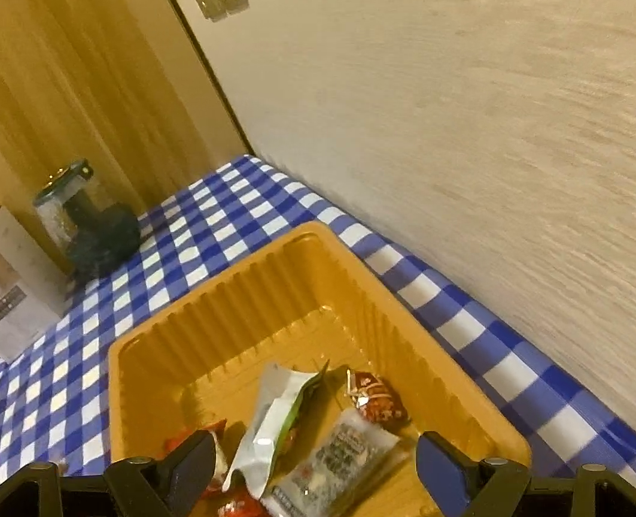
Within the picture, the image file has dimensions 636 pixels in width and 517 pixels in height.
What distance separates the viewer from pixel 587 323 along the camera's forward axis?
0.218 metres

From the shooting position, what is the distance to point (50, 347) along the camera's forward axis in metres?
0.551

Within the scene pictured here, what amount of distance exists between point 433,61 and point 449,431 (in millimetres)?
205

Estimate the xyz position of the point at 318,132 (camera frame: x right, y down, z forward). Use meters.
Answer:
(0.001, -0.131, 0.452)

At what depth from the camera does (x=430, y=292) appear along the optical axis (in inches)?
14.09

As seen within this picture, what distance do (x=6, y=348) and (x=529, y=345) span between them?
70.1cm

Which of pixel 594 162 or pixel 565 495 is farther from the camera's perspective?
pixel 594 162

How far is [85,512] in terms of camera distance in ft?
0.234

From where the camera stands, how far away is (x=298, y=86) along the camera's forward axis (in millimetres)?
424

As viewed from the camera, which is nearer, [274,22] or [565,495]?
[565,495]

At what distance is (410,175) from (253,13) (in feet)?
0.787

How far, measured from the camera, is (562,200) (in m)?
0.195

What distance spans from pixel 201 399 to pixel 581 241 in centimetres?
31.2

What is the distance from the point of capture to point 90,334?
1.736ft

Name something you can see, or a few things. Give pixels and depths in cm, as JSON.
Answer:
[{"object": "white-green packet", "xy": [279, 427], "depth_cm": 27.7}]

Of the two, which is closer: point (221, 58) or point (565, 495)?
point (565, 495)

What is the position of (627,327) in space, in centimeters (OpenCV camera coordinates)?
(15.7, 2.9, 18.6)

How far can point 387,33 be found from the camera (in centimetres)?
24.5
